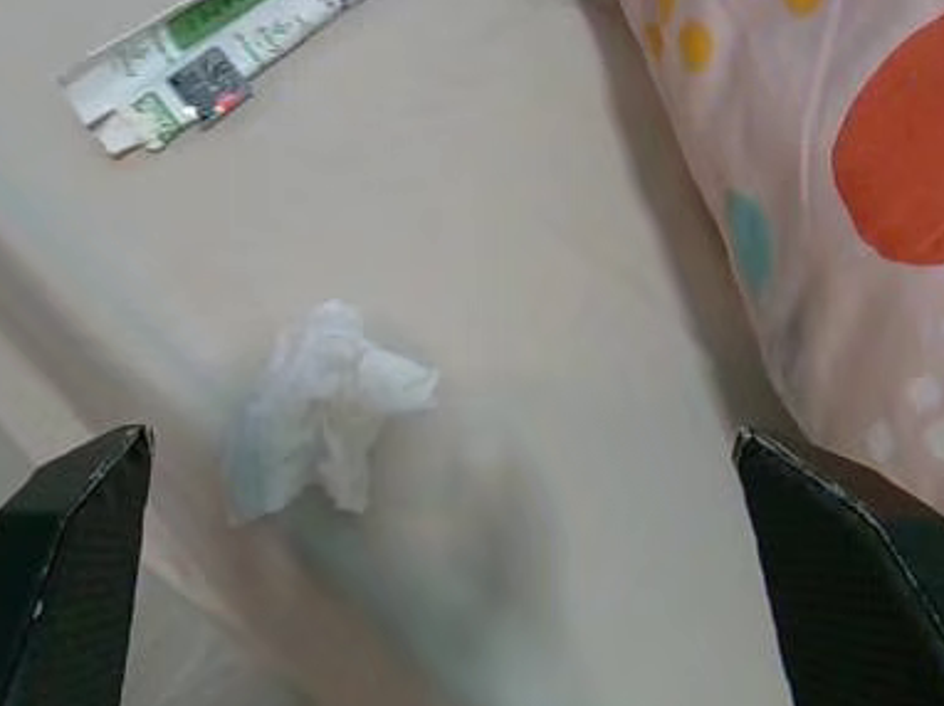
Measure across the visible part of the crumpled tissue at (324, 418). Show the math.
Real span ≈ 6.5 cm
Edge pixels: (261, 517), (373, 342)
Apparent span = √((373 - 261)² + (517 - 342)²) = 208 px
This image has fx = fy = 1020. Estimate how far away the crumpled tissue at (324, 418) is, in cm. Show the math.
Distance = focal length · real span / apparent span = 1020 · 6.5 / 208 = 31.9 cm
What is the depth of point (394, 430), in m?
0.32
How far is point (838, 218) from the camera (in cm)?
24.4
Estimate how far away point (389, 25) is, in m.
0.40
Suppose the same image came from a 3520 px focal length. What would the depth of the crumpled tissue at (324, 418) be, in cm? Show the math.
Distance = focal length · real span / apparent span = 3520 · 6.5 / 208 = 110.0 cm
